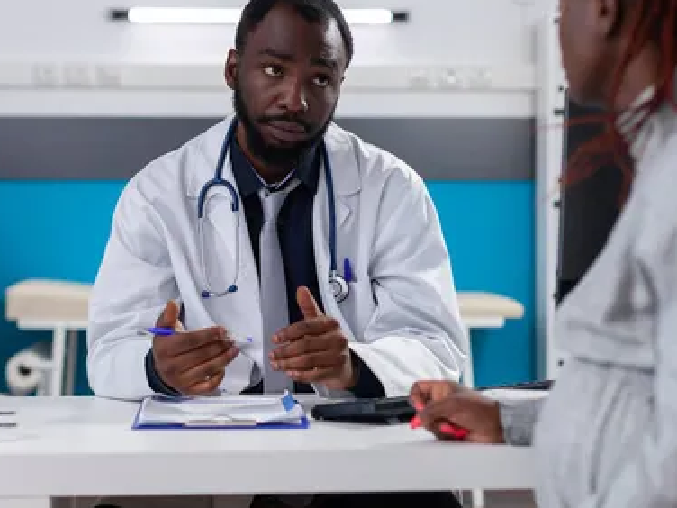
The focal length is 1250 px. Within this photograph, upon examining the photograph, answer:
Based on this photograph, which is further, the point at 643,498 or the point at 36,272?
the point at 36,272

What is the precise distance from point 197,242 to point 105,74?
3.01m

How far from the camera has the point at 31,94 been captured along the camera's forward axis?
190 inches

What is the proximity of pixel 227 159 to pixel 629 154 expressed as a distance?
101cm

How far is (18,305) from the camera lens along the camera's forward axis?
439 centimetres

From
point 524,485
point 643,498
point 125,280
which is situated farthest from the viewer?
point 125,280

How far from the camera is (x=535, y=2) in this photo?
499 centimetres

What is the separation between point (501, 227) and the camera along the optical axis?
494 centimetres

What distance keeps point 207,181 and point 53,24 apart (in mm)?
3162

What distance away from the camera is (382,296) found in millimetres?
1948

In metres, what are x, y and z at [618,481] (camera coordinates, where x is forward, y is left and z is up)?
(0.92, -0.20, -0.17)

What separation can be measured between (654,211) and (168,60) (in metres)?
4.18

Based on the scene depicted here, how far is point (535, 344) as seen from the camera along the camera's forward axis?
5.00m

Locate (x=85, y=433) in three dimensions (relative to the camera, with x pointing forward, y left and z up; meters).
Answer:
(1.44, 0.29, -0.21)

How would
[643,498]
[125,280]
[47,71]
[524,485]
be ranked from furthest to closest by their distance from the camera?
[47,71] > [125,280] > [524,485] > [643,498]

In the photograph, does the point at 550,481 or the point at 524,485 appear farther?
the point at 524,485

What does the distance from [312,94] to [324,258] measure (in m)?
0.25

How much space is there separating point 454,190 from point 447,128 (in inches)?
9.5

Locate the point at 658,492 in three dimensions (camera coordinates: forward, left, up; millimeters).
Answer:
(892, -226, -169)

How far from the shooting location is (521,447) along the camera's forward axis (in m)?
1.35

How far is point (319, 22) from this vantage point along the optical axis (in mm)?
1938

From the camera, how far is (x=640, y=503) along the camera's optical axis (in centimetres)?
90

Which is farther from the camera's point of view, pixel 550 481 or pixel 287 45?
pixel 287 45
